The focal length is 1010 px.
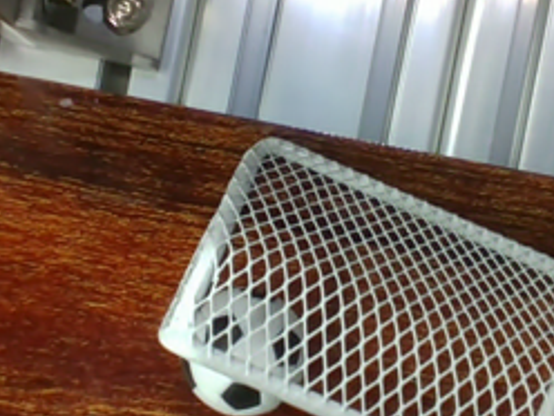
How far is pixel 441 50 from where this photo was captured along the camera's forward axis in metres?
0.30

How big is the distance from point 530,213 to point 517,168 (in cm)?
1.4

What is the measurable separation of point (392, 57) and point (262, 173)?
5.3 centimetres

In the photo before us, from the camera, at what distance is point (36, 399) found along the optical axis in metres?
0.29

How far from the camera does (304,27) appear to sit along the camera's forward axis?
0.30 metres

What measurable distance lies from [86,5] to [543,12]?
13.6 centimetres

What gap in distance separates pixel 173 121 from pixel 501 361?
0.12m

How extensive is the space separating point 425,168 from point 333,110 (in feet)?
0.11

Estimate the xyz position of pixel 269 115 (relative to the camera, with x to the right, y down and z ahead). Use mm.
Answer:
(-2, -28, 302)

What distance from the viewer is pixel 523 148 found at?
30.4cm

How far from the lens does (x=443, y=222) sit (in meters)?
0.30

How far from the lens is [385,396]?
0.953 feet

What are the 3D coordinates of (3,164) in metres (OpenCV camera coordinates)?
(-0.081, -0.013, 0.296)

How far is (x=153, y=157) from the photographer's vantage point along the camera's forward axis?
0.980ft

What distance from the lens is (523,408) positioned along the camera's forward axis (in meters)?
0.29

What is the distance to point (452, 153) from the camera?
0.995 ft

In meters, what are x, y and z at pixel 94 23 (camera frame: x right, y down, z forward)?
(-0.053, -0.053, 0.293)

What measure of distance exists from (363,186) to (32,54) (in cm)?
10.6
